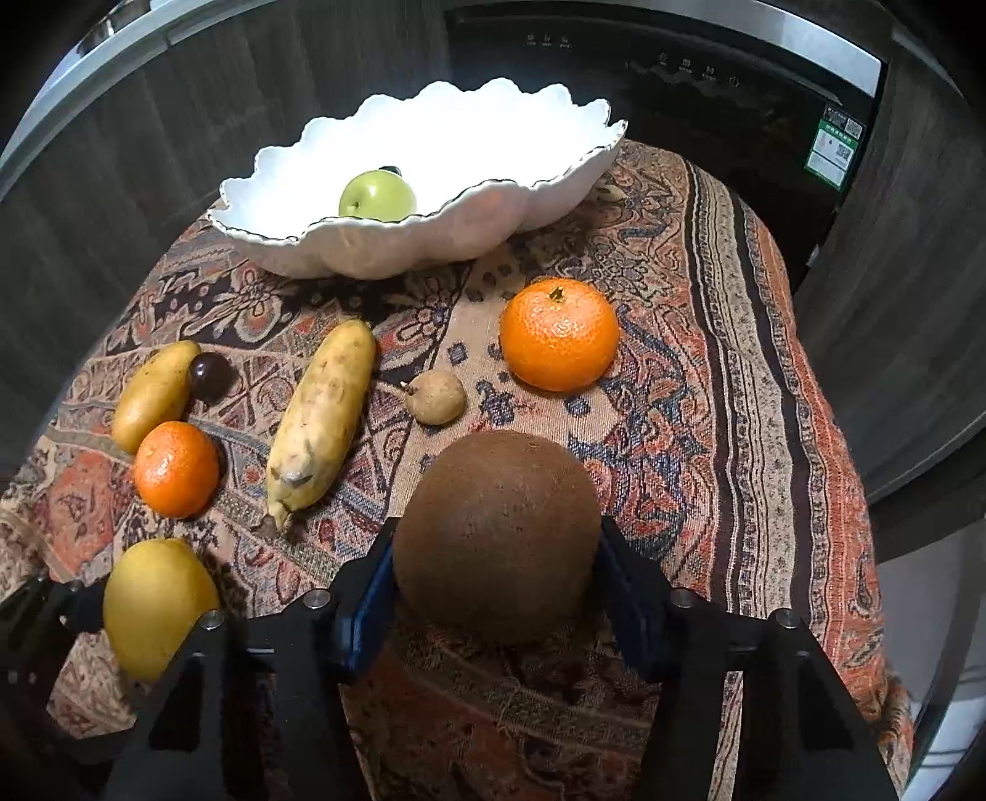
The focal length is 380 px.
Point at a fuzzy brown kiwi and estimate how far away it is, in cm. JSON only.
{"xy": [498, 532], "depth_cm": 8.5}
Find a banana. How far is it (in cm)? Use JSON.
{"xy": [313, 440], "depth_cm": 12.8}
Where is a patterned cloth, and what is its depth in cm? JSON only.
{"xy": [707, 437], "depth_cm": 14.1}
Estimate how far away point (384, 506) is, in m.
0.14
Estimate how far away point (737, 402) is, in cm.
14.8
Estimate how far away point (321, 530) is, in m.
0.13
